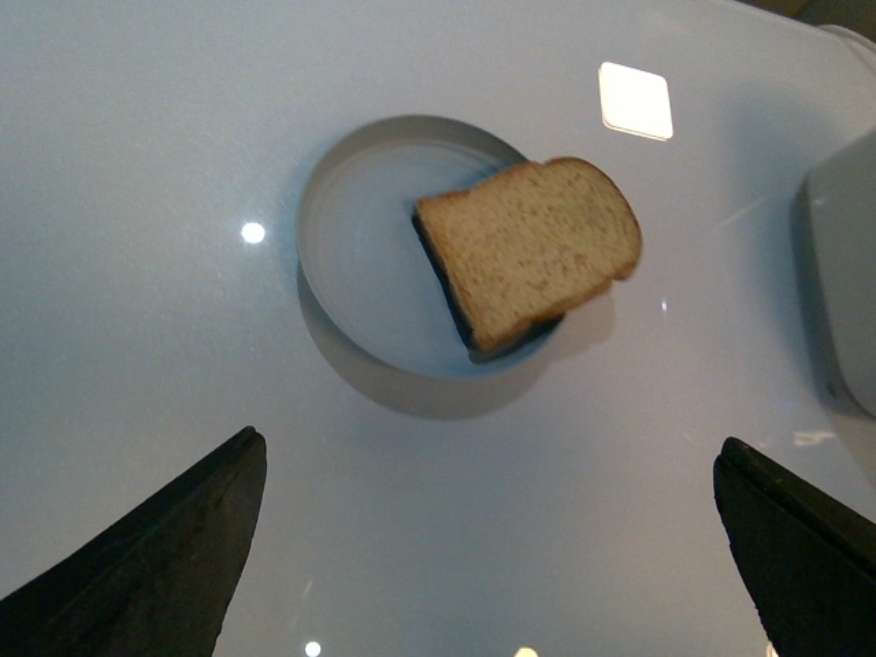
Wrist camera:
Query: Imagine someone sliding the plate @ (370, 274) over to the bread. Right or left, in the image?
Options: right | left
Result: right
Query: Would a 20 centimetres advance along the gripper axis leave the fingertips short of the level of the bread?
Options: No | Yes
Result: Yes
